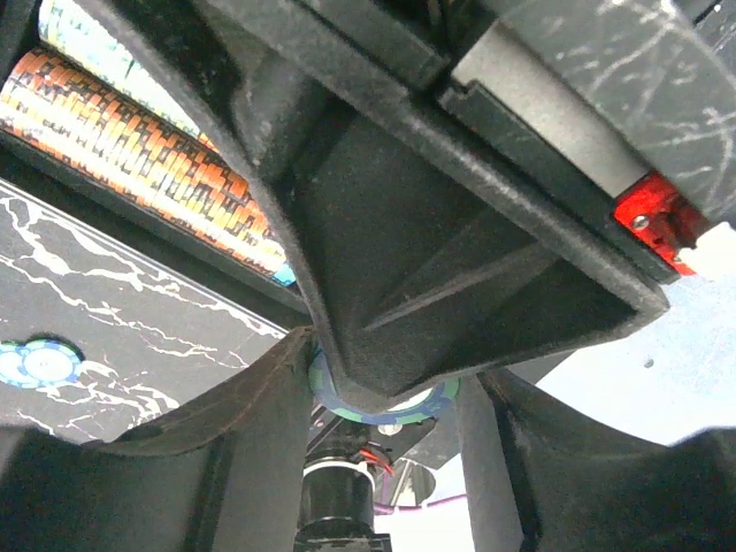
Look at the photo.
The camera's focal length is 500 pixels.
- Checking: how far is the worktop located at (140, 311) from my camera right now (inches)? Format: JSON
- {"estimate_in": 12.9}
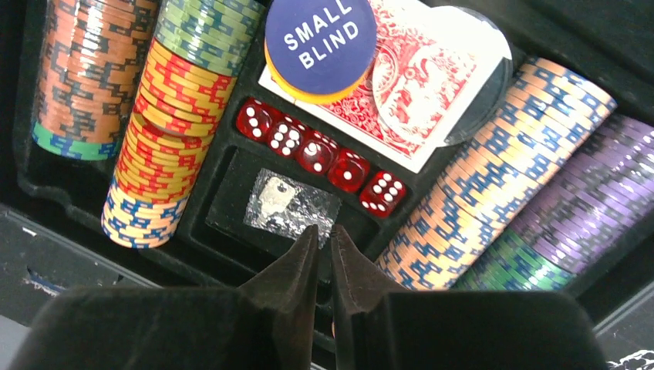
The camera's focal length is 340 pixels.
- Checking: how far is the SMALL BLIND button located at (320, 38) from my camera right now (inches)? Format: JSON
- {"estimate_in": 5.6}
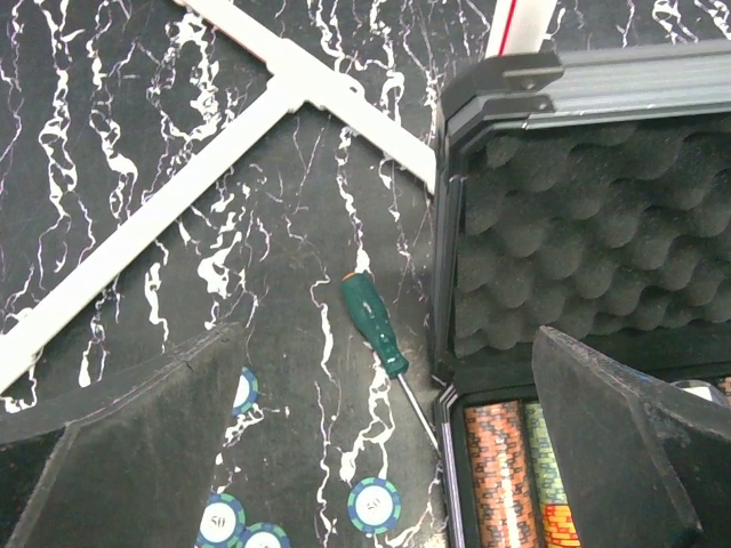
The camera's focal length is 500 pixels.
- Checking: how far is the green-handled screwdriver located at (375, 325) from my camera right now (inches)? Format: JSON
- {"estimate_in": 15.1}
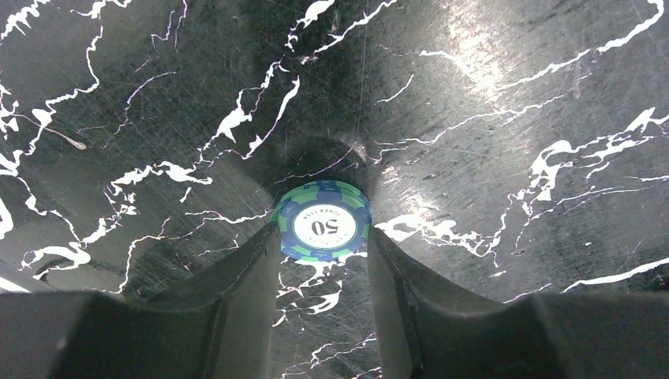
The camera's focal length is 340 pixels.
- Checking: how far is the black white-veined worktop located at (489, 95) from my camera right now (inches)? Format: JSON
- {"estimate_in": 4.9}
